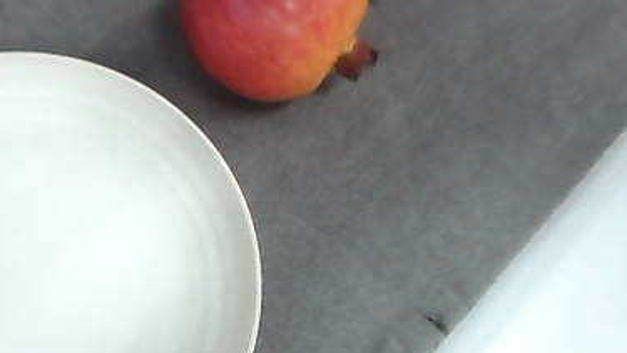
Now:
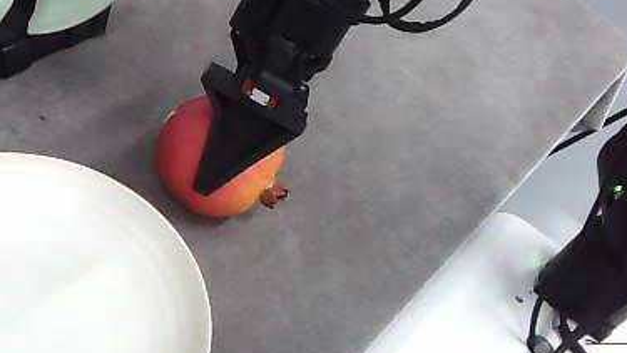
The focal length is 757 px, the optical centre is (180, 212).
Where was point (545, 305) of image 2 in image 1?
out of view
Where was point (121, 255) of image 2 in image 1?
[143, 178]
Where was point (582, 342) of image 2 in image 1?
out of view
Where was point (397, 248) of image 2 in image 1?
[563, 99]
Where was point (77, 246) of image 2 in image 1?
[85, 172]
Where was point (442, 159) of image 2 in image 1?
out of view
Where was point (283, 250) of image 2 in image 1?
[382, 129]
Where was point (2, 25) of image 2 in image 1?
out of view
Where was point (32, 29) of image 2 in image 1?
out of view
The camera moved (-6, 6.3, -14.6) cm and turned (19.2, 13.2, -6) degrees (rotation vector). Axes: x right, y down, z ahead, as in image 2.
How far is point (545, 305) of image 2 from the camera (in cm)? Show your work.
Same point in image 1: out of view, so can't triangulate
Depth by eye ≈ 53.4 cm
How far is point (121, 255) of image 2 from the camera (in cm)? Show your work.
Same point in image 1: (143, 178)
Lens distortion: small
Without the rotation = (143, 178) rotated by (-19.2, -13.2, 6) degrees = (-54, 429)
Parallax in x = -54 − 121 = -175 px
Pixels from centre = -54 − 180 = -234 px
Depth = (focal length × move right − pixels from centre × move ahead) / parallax = (757 × (-6) − (-234) × (-14.6)) / (-175) = (-4542 − 3416.4) / (-175) = -7958.4 / (-175) = 45.5 cm
